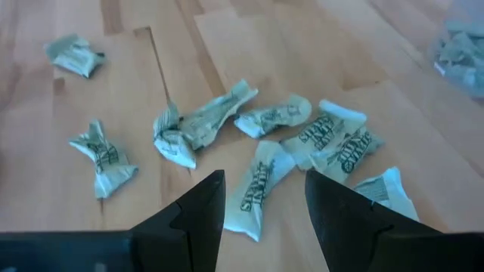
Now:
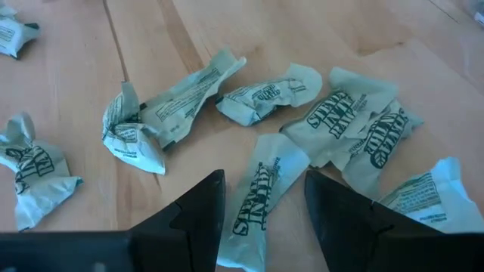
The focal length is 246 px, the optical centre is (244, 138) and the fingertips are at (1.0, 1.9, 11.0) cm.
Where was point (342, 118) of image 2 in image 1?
[325, 136]
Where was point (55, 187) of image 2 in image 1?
[121, 171]
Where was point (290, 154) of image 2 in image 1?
[282, 158]
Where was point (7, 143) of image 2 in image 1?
[87, 139]
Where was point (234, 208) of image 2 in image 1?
[242, 192]
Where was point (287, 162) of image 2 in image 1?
[279, 163]
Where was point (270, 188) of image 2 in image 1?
[267, 180]
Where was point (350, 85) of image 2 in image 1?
[332, 113]
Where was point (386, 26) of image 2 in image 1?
[367, 68]
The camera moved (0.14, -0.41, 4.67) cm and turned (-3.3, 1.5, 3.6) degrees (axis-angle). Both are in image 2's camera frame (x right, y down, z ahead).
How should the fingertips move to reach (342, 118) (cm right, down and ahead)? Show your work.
Match in image 1: (325, 136)
Lens distortion: small
With the camera's turn undone = (325, 136) rotated by (3.3, -1.5, -3.6) degrees = (317, 117)
Disparity in x = 317 - 342 = -25 px
Pixels from centre = 317 - 244 = 73 px
Depth = (focal length × move right - pixels from centre × move ahead) / disparity = (246 × 0.14 - 73 × 4.67) / (-25) = (34.44 - 340.91) / (-25) = -306.47 / (-25) = 12.3 cm
Right of the camera = (x - centre x) × depth / focal length = (342 - 244) × 12.3 / 246 = 4.9 cm
Down from the camera = (y - centre y) × depth / focal length = (118 - 138) × 12.3 / 246 = -1.0 cm
From the fingertips = (right, down, depth) - fingertips = (4.9, -1.0, 12.3) - (1.0, 1.9, 11.0) = (3.9, -2.9, 1.3) cm
If I closed now, would that point be between the fingertips? no
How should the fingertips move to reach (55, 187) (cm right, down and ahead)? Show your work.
Match in image 1: (121, 171)
Lens distortion: small
With the camera's turn undone = (121, 171) rotated by (3.3, -1.5, -3.6) degrees = (116, 165)
Disparity in x = 116 - 55 = 61 px
Pixels from centre = 116 - 244 = -128 px
Depth = (focal length × move right - pixels from centre × move ahead) / disparity = (246 × 0.14 - (-128) × 4.67) / 61 = (34.44 - (-597.76)) / 61 = 632.2 / 61 = 10.4 cm
Right of the camera = (x - centre x) × depth / focal length = (55 - 244) × 10.4 / 246 = -8.0 cm
Down from the camera = (y - centre y) × depth / focal length = (187 - 138) × 10.4 / 246 = 2.1 cm
From the fingertips = (right, down, depth) - fingertips = (-8.0, 2.1, 10.4) - (1.0, 1.9, 11.0) = (-9.0, 0.2, -0.6) cm
If I closed now, would that point be between the fingertips? no
